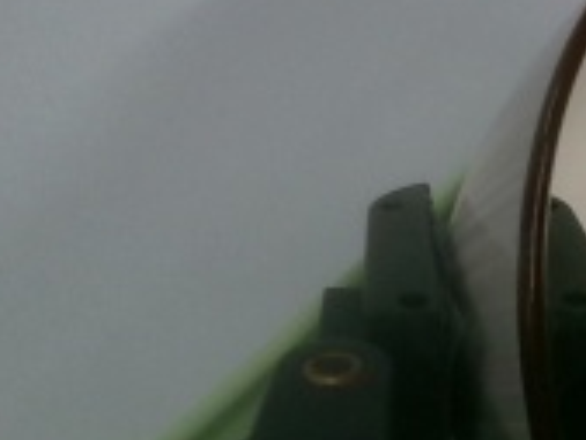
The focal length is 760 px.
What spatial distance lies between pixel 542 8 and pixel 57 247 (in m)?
0.10

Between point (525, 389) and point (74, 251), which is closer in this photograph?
point (525, 389)

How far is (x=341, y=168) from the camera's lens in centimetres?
13.2

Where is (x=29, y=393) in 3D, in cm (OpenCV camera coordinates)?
(-3.8, 2.5, 11.5)

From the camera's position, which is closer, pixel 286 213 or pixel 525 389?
pixel 525 389

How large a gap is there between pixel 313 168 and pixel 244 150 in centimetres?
1.2

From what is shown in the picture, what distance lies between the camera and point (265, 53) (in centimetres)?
13.4

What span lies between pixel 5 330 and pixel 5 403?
0.034ft

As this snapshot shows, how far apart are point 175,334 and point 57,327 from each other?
1.7cm

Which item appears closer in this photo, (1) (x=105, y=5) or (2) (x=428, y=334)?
(2) (x=428, y=334)

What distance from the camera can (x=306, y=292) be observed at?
0.13m

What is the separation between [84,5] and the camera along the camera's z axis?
0.13 meters

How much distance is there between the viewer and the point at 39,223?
0.396ft

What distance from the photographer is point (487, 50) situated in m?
0.14

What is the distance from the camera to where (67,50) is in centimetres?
12.8

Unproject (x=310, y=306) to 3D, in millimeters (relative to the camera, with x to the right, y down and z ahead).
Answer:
(3, 14, 125)

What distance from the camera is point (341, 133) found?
0.13m

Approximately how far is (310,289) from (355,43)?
0.05 meters

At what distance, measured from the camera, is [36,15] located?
0.420ft

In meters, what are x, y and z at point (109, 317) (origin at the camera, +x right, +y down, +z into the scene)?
(-0.027, 0.015, 0.120)

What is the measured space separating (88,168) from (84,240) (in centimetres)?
1.2
